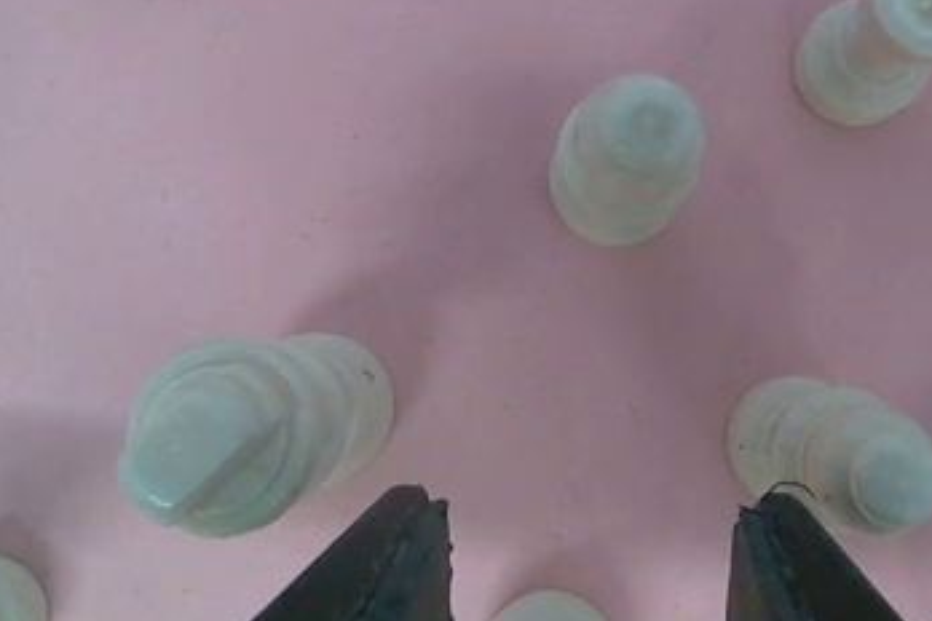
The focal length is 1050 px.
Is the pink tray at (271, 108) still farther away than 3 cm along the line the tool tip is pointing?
yes
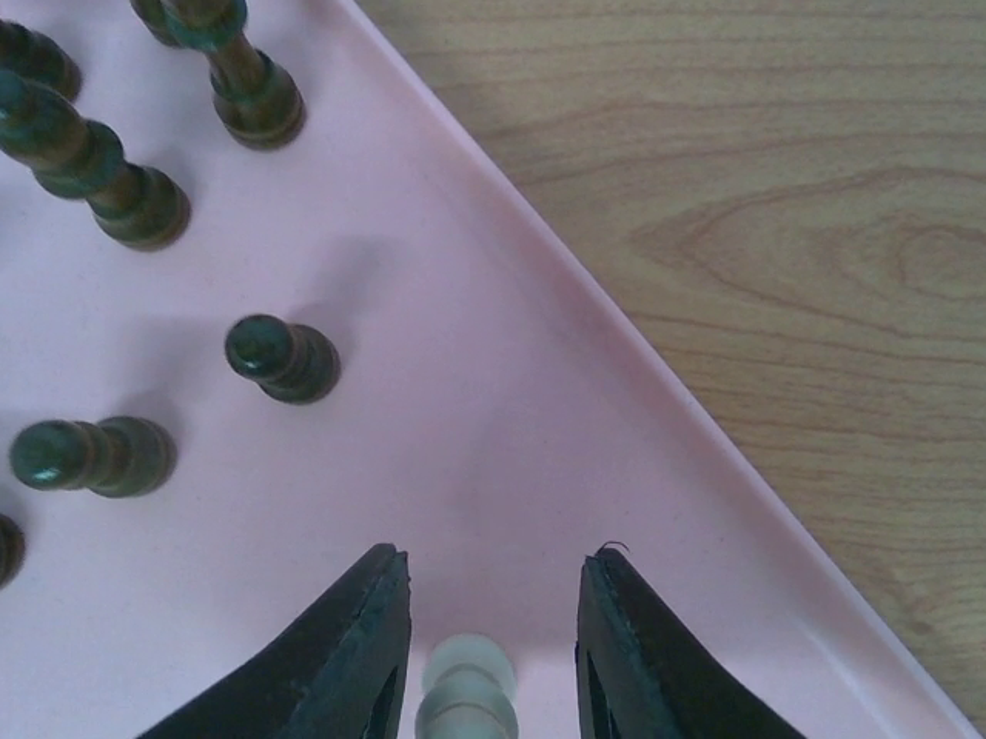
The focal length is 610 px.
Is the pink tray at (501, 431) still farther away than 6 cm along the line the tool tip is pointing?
no
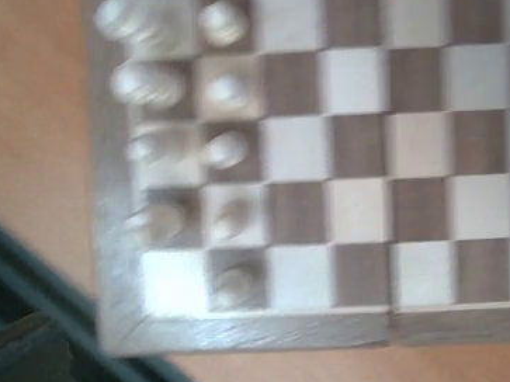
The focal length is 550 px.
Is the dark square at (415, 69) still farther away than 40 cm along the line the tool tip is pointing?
no
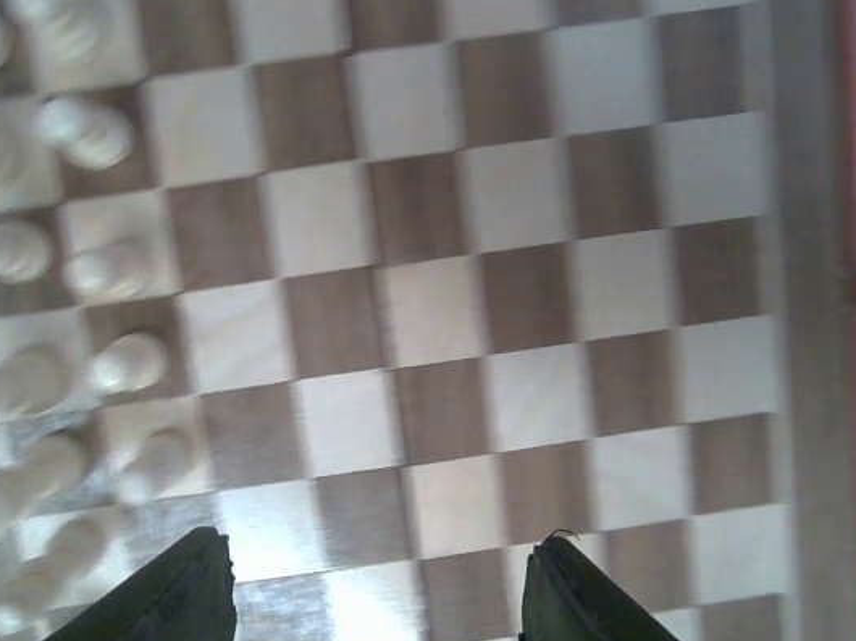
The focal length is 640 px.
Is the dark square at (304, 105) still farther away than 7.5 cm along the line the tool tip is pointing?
yes
